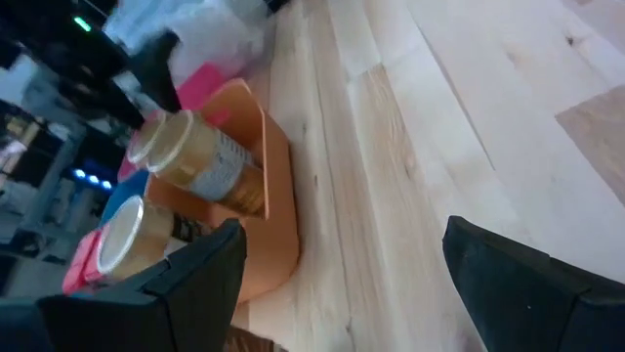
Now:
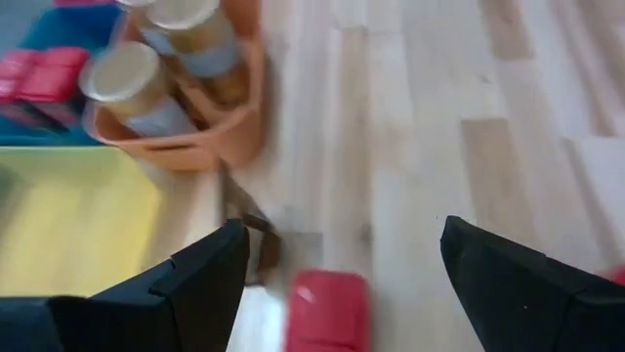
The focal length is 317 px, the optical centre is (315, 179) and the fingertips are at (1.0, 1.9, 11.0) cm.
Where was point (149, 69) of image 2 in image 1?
[138, 222]
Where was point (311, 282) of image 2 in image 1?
out of view
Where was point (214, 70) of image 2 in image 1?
[223, 187]
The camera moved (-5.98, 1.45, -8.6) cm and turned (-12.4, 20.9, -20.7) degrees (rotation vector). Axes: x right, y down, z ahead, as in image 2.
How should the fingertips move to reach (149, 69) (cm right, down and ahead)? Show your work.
In image 1: (138, 222)
Lens distortion: small
Without the rotation = (138, 222) rotated by (12.4, -20.9, 20.7) degrees = (-59, 39)
Disparity in x = -59 - 149 = -208 px
Pixels from centre = -59 - 315 = -374 px
Depth = (focal length × move right - pixels from centre × move ahead) / disparity = (317 × (-5.98) - (-374) × (-8.6)) / (-208) = (-1895.66 - 3216.4) / (-208) = -5112.06 / (-208) = 24.6 cm
Right of the camera = (x - centre x) × depth / focal length = (149 - 315) × 24.6 / 317 = -12.9 cm
Down from the camera = (y - centre y) × depth / focal length = (69 - 179) × 24.6 / 317 = -8.5 cm
From the fingertips = (right, down, depth) - fingertips = (-12.9, -8.5, 24.6) - (1.0, 1.9, 11.0) = (-13.9, -10.4, 13.6) cm
Between the fingers? no
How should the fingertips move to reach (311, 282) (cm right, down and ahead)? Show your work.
In image 1: out of view, so can't triangulate
Depth ≈ 19.2 cm
Right of the camera = (x - centre x) × depth / focal length = (311 - 315) × 19.2 / 317 = -0.2 cm
Down from the camera = (y - centre y) × depth / focal length = (282 - 179) × 19.2 / 317 = 6.2 cm
From the fingertips = (right, down, depth) - fingertips = (-0.2, 6.2, 19.2) - (1.0, 1.9, 11.0) = (-1.2, 4.3, 8.2) cm
Between the fingers? no
